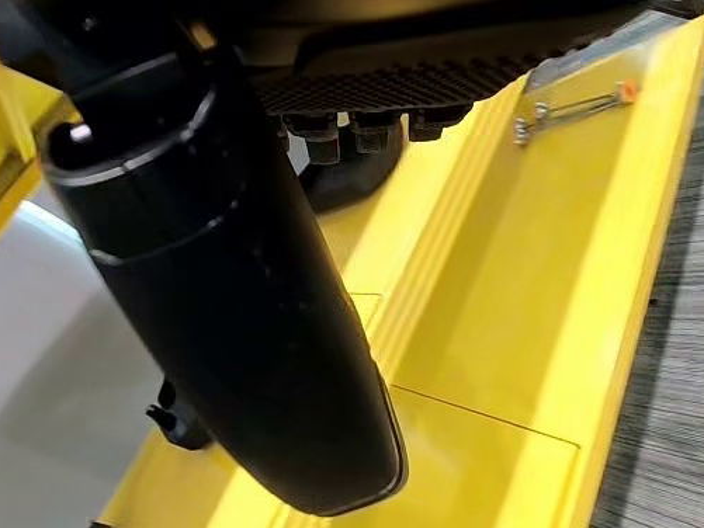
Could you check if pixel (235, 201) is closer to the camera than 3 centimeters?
nope

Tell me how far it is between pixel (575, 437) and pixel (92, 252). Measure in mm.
About 587 millimeters apart.

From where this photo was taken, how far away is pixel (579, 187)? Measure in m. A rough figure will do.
Close to 0.72 meters.

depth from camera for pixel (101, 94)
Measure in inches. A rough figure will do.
About 2 inches from the camera.

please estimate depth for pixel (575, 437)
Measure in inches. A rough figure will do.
Looks like 20 inches.

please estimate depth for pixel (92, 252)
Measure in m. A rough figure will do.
Estimated at 0.06 meters.

